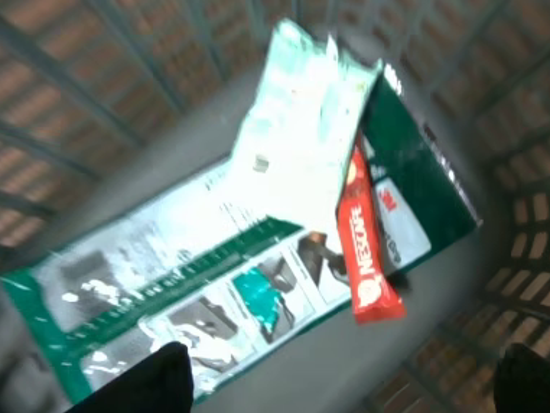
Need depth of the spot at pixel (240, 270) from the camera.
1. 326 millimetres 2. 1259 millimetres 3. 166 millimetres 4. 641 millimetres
1

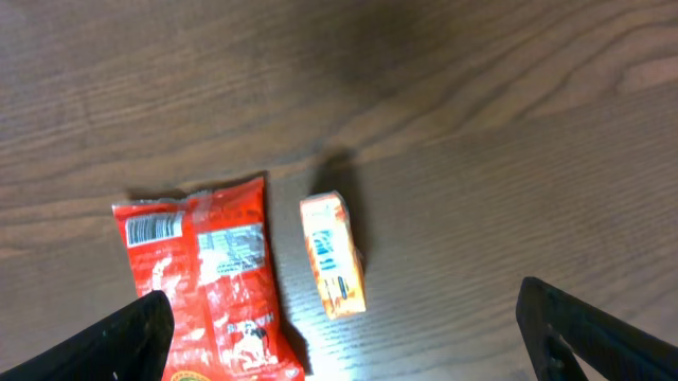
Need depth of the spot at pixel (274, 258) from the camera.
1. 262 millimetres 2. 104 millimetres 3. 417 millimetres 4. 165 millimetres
1

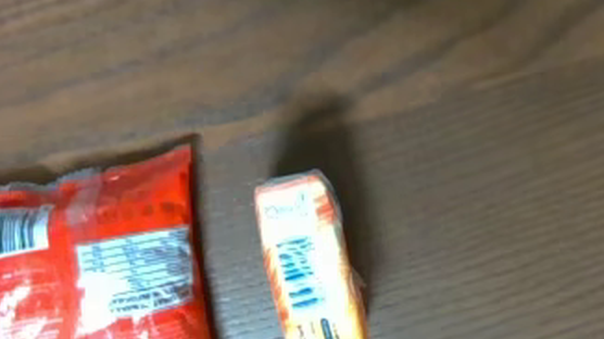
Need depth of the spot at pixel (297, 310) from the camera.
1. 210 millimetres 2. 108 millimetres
1

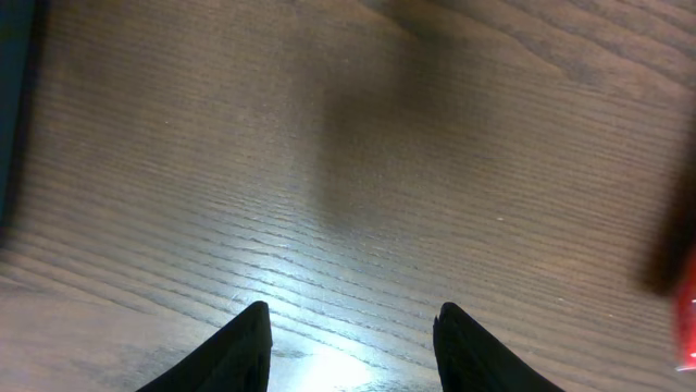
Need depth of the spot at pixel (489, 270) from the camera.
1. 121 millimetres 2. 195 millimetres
2

